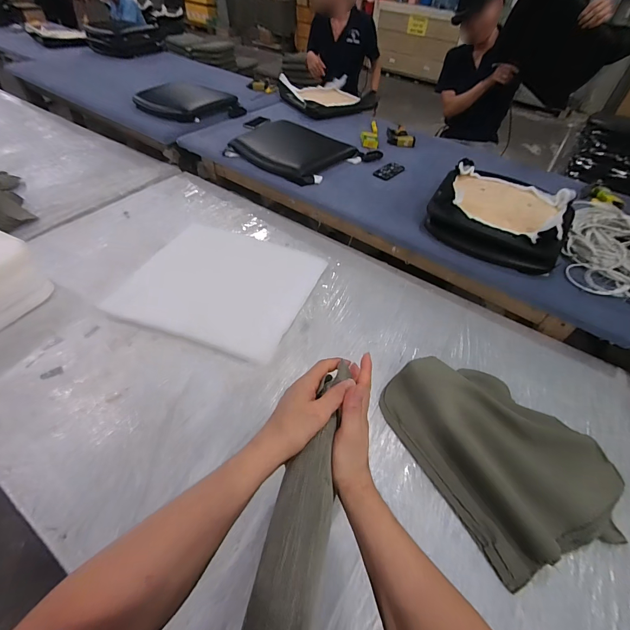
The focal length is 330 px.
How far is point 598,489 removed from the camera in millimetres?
741

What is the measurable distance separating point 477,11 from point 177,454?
7.320 ft

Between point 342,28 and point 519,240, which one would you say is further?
point 342,28

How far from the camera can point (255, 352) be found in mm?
974

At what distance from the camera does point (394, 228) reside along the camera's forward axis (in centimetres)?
124.1

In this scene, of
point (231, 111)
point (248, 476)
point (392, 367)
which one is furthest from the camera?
point (231, 111)

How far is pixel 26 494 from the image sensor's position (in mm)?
746

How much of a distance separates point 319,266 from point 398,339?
1.293 ft

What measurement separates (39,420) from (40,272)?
1.854 ft

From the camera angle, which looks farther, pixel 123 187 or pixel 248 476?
pixel 123 187

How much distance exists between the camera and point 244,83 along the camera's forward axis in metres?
2.124

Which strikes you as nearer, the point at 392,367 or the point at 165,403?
the point at 165,403

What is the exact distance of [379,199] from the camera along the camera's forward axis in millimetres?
1340

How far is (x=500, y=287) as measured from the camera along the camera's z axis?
44.02 inches

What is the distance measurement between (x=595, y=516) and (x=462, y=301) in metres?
0.669

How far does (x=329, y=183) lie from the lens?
1.438 metres

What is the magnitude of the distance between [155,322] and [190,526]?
0.823 metres

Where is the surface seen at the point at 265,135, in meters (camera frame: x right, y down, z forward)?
(-0.239, -0.884, 1.597)

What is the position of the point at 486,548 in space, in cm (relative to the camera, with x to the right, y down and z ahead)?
(35.6, 48.2, 68.6)

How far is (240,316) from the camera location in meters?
1.060

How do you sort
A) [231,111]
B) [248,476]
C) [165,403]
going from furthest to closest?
[231,111], [165,403], [248,476]

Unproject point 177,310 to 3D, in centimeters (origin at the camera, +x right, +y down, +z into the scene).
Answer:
(-43.9, -1.6, 106.5)

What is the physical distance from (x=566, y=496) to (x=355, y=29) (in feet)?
8.234
